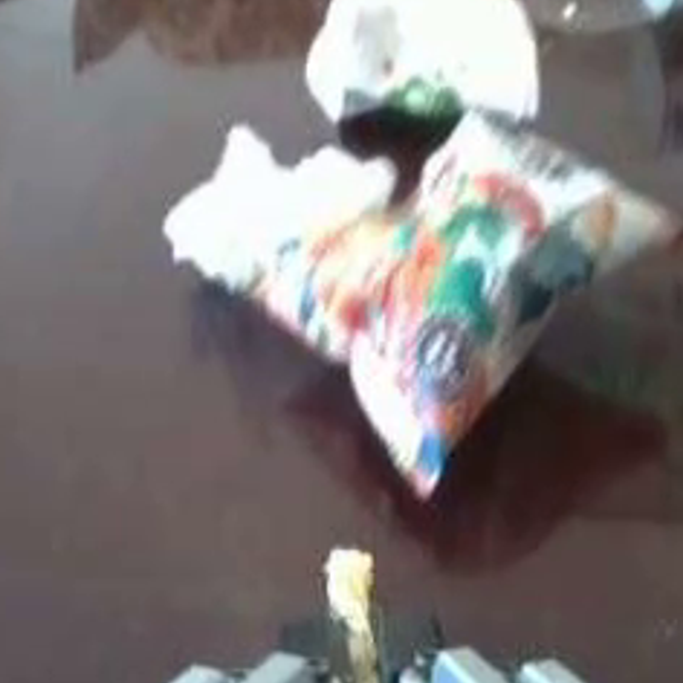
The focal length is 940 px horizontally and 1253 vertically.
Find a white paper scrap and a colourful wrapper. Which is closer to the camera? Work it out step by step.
White paper scrap: pixel (423, 53), depth ≈ 44.6 cm
Colourful wrapper: pixel (473, 276), depth ≈ 27.9 cm
Comparison: 27.9 < 44.6
Closer: colourful wrapper
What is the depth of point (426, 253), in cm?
28.9
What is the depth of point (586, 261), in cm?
29.5
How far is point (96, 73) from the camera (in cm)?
57.9
